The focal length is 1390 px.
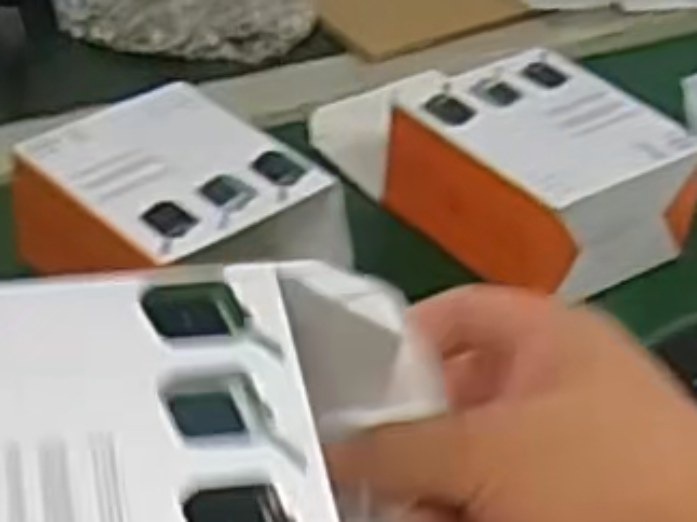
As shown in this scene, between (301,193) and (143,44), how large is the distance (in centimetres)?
24.4

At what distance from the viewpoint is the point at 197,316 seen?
1.155 feet

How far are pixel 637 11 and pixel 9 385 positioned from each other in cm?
63.7

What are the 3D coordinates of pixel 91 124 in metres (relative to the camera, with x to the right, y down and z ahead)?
(-0.119, -0.063, 0.633)

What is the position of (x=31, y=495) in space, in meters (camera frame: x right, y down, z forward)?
(-0.071, 0.053, 0.309)

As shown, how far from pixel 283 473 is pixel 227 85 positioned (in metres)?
0.508

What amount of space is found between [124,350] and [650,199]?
371 mm

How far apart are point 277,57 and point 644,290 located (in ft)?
0.837

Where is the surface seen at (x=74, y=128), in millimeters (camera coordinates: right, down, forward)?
(-126, -61, 630)

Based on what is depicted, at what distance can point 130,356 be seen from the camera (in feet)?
1.114

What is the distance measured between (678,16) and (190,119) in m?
0.377

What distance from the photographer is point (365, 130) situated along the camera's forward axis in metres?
0.746

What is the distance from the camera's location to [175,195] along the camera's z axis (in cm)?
58.7

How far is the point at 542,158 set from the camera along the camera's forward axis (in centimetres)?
63.9

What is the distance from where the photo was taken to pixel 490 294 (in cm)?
43.0

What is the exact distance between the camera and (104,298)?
1.154 feet

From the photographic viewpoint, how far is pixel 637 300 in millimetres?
692

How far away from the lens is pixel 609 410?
1.181 feet
